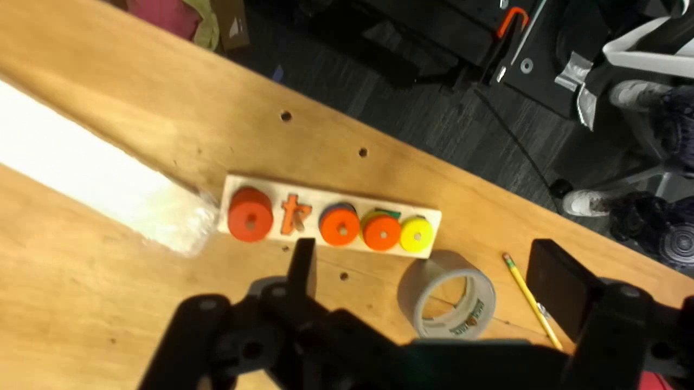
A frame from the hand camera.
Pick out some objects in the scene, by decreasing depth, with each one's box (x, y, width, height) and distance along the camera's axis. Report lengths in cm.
gray duct tape roll: [398, 251, 98, 89]; 43.3 cm
yellow wooden ring: [400, 217, 33, 35]; 39.4 cm
orange wooden ring: [363, 214, 38, 37]; 37.2 cm
orange wooden number: [280, 194, 32, 41]; 36.5 cm
orange wooden ring: [320, 208, 40, 38]; 35.8 cm
orange wooden ring: [228, 187, 45, 55]; 31.9 cm
wooden stacking puzzle board: [218, 174, 223, 84]; 31.4 cm
white paper strip: [0, 82, 217, 174]; 29.2 cm

